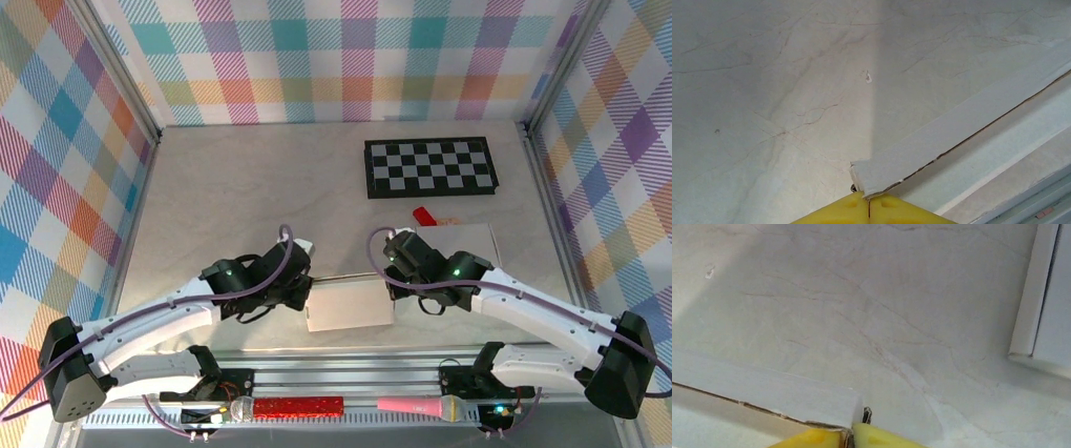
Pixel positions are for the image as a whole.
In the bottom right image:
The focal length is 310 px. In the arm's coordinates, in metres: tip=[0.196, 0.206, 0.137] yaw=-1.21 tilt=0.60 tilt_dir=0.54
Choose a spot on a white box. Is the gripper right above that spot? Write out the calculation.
White box: pixel (1062, 315)
Where the gripper would land: (866, 395)
Gap right in the picture: about 0.116 m
Gap up in the picture: about 0.048 m
Picture right, in the arm's axes = (cos(yaw), sin(yaw)) = (cos(-1.21), sin(-1.21)) = (0.353, -0.936)
Picture up, in the arm's axes = (-sin(yaw), cos(yaw)) = (0.936, 0.353)
Move = gap right * picture right + gap up * picture up = 0.116 * (0.353, -0.936) + 0.048 * (0.936, 0.353) = (0.086, -0.092) m
New position = tip + move = (0.196, 0.206) + (0.086, -0.092) = (0.282, 0.114) m
Length of the move = sqrt(0.086^2 + (-0.092)^2) = 0.126 m
Lined up (within 0.02 m)? 0.126 >= 0.02, so no
